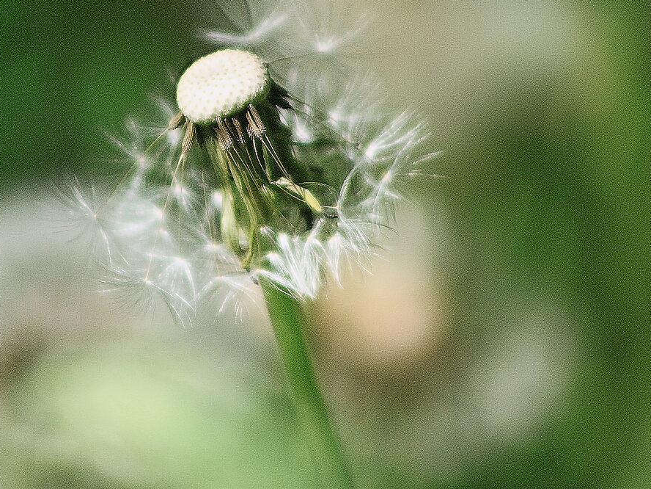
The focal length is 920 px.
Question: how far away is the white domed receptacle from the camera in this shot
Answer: 100 mm

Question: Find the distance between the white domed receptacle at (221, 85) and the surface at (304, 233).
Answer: 21 mm

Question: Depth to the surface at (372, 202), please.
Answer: 118 mm

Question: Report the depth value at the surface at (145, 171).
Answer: 126 mm

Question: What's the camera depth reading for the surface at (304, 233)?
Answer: 109 mm

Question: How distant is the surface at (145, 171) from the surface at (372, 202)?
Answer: 31 mm

